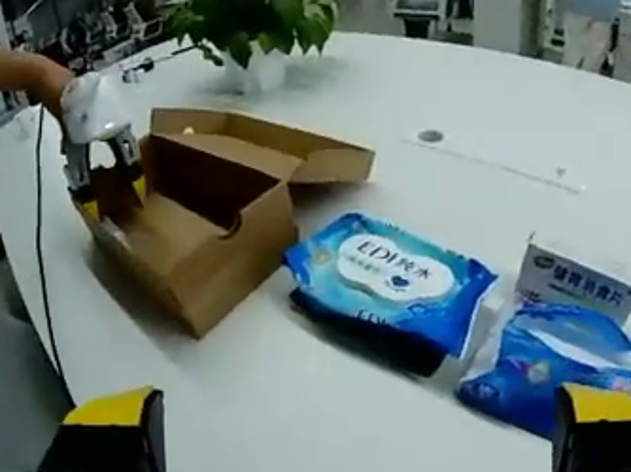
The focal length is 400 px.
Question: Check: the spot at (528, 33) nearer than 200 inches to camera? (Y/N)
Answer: Y

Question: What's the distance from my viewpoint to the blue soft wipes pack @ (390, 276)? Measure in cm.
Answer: 33.3

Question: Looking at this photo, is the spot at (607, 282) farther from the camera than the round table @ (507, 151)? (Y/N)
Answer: N

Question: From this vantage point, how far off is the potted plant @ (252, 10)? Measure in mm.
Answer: 703

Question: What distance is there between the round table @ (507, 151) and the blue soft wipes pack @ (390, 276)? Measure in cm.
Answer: 34.2

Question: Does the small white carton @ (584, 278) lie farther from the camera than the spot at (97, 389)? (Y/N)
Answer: N

